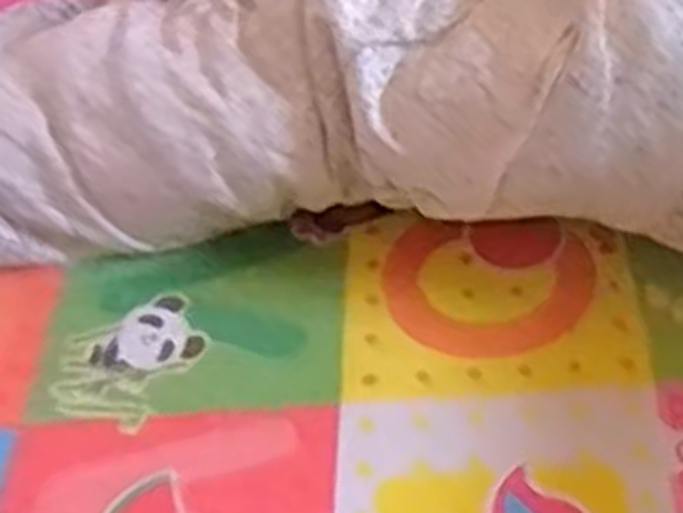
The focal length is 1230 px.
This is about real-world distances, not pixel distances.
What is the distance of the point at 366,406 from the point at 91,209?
24.6 cm

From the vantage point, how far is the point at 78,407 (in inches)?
34.38

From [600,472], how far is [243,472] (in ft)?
0.75

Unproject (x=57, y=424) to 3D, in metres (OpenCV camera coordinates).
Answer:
(-0.184, 0.110, 0.868)

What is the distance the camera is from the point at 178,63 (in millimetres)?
895

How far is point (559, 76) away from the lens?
73.1 centimetres

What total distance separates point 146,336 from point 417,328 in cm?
19.1

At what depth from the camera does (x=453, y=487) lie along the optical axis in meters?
0.79

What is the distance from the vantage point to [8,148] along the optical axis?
0.95 m

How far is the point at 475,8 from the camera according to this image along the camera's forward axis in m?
0.81

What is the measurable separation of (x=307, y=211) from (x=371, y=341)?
132 mm

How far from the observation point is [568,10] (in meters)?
0.74

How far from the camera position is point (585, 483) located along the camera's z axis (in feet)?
2.56

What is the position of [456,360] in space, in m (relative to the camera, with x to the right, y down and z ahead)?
(0.083, 0.072, 0.865)

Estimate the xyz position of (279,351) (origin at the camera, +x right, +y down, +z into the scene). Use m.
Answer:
(-0.040, 0.065, 0.879)

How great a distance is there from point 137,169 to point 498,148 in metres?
0.27

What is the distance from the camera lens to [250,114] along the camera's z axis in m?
0.86

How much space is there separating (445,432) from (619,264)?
194 mm
